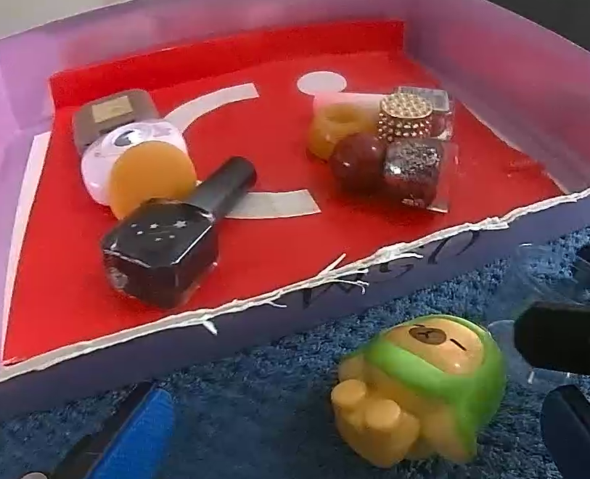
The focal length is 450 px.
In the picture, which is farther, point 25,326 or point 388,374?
point 25,326

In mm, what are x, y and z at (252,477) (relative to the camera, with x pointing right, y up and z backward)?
(-13, -66, -112)

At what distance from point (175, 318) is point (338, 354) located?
0.061 meters

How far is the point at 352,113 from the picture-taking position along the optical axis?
0.221m

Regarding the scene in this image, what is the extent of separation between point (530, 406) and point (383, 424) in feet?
0.204

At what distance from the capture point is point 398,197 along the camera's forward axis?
0.185 metres

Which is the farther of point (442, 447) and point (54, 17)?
point (54, 17)

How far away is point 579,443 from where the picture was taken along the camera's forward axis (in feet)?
0.249

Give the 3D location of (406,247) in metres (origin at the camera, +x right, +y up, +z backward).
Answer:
(0.030, -0.002, -0.119)

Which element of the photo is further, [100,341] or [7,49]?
[7,49]

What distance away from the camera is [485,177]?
0.681 feet

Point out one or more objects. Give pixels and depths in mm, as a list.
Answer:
- dark nail polish bottle [164,252]: 143 mm

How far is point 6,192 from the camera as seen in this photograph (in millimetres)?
212

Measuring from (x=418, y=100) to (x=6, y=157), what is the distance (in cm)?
24.2

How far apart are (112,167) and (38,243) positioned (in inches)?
2.10

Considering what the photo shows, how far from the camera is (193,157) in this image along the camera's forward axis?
226mm

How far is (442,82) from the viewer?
0.292 m

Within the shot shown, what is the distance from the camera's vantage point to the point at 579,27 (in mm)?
990
